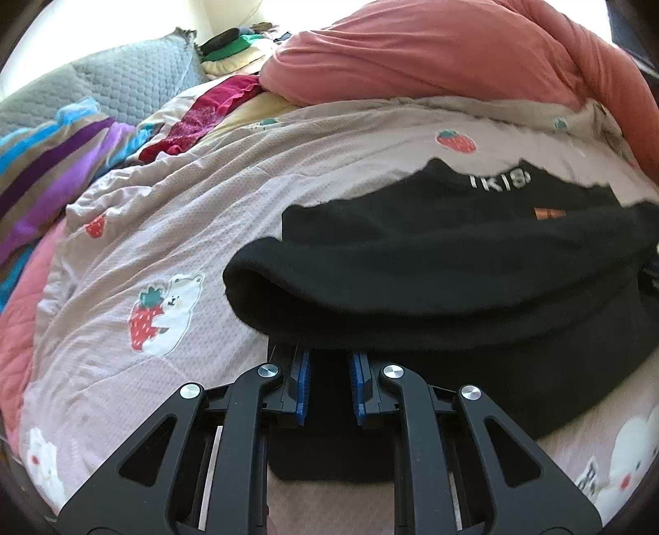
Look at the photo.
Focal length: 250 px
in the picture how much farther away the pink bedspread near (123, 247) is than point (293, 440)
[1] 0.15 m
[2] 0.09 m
[1]
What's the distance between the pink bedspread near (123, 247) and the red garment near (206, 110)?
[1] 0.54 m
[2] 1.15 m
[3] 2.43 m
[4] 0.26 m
[1]
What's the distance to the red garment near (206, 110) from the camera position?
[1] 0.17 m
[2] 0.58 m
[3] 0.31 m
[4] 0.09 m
[2]
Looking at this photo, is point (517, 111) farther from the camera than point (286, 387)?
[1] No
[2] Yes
[2]
